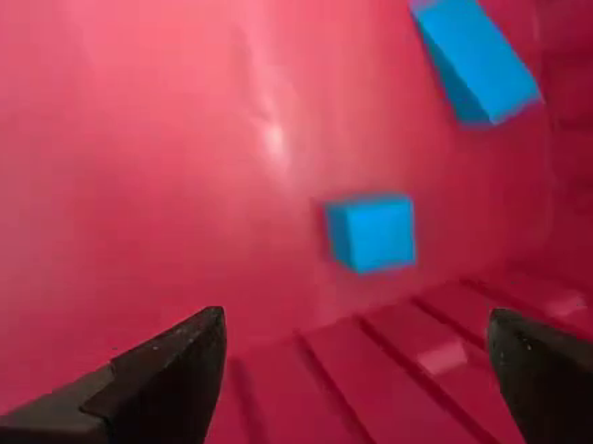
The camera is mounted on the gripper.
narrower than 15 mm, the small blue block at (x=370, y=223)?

No.

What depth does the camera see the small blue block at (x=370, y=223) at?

~18.8 cm.

